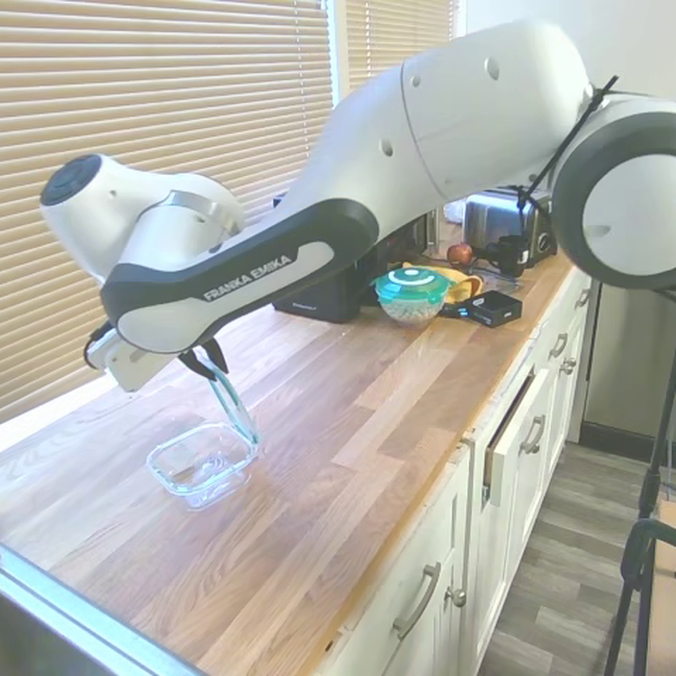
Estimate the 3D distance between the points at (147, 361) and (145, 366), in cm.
0.8
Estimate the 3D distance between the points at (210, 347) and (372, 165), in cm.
42.3
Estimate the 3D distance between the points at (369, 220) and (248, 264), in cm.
9.7
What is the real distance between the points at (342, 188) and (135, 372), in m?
0.392
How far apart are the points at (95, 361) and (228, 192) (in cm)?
25.6
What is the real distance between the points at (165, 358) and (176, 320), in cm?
23.6
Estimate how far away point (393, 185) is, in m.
0.398
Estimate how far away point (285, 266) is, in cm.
42.4
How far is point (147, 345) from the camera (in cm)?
48.8
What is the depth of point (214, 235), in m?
0.507
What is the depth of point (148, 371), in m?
0.672
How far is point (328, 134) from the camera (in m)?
0.408
